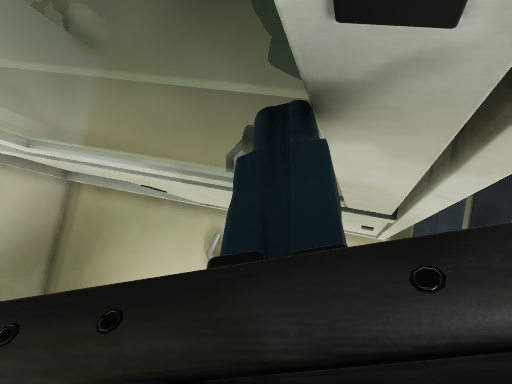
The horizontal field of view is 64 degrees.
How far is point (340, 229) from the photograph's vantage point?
8.9 centimetres

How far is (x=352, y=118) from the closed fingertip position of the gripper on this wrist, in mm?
23

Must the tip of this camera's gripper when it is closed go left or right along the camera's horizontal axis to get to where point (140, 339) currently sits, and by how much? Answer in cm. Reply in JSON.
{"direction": "left", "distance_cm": 3.0}

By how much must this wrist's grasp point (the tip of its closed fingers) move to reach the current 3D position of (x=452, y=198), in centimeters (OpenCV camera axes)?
(10.1, 2.7, 8.5)

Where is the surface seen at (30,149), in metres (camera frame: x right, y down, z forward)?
(-0.293, -0.055, 0.534)

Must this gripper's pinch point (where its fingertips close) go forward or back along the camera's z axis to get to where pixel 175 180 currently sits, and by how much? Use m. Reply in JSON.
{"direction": "forward", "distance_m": 0.375}

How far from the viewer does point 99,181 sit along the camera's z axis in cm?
128.6

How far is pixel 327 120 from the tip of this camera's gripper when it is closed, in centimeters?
1.5

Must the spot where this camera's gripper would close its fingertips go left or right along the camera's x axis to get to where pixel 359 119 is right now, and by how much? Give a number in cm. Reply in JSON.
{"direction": "right", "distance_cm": 2.4}

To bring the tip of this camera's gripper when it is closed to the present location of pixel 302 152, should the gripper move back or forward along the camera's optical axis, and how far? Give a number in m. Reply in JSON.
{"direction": "back", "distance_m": 0.036}

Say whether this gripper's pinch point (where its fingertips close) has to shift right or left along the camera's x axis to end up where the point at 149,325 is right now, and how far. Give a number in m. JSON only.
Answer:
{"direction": "left", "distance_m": 0.029}

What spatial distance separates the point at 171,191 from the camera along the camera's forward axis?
0.878 metres

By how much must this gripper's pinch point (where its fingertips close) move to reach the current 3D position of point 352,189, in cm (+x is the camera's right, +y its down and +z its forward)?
(6.2, 2.2, 16.4)

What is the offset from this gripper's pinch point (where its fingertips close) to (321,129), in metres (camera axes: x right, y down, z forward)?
(0.015, -0.002, 0.015)

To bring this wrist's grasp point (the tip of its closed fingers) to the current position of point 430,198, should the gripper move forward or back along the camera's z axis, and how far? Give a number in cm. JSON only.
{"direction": "forward", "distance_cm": 10.1}

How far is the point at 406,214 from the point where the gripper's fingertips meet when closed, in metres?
0.252

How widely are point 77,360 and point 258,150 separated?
7.6cm

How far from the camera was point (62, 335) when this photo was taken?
0.069 m

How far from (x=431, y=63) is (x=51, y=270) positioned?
4.893ft

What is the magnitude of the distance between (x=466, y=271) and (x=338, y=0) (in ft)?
0.162
